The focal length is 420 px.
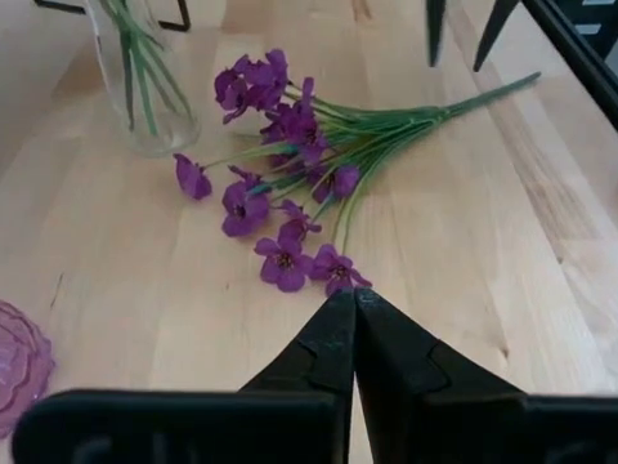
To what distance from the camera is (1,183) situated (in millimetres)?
303

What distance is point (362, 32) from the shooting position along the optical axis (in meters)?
0.43

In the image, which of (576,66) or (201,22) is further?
(201,22)

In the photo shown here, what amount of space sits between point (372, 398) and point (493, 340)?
0.558 ft

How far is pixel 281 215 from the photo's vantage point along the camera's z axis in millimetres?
280

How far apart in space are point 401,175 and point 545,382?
0.519 feet

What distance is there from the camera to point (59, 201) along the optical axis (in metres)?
0.29

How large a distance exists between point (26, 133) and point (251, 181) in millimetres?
208

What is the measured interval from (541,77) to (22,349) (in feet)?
1.44

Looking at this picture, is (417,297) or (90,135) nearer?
(417,297)

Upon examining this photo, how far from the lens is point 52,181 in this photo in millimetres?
305

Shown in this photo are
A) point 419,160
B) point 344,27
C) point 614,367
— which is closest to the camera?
point 614,367

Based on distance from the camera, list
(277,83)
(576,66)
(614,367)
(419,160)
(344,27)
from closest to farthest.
(614,367)
(277,83)
(419,160)
(576,66)
(344,27)

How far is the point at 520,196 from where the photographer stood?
0.29m

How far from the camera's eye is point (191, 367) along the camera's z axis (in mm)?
218

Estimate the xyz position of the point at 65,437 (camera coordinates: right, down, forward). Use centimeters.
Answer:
(-2.2, 1.8, 3.6)

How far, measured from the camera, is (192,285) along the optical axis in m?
0.25

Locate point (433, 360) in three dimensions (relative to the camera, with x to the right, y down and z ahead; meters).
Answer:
(0.020, 0.021, 0.067)

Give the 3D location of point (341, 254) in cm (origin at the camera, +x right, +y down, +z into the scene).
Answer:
(2.0, 1.4, 26.1)

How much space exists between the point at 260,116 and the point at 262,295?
6.64 inches

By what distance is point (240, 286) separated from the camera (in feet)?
0.81

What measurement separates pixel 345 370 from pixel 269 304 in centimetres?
18.0
